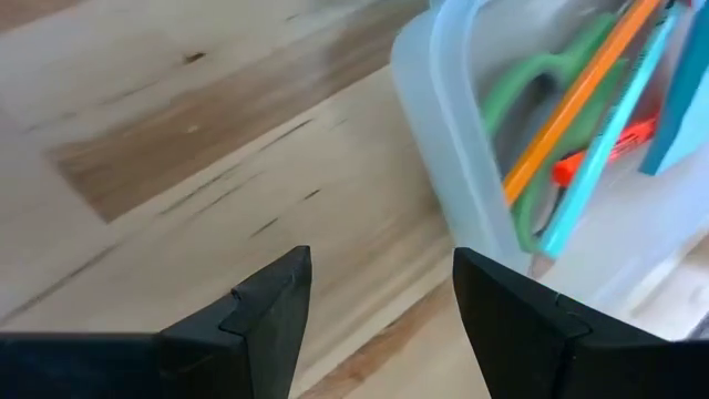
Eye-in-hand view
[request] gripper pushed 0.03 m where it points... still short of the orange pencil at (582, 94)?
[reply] yes
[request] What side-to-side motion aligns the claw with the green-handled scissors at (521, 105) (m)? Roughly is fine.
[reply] right: 0.05 m
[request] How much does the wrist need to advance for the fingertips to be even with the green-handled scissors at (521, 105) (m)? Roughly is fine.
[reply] about 0.05 m
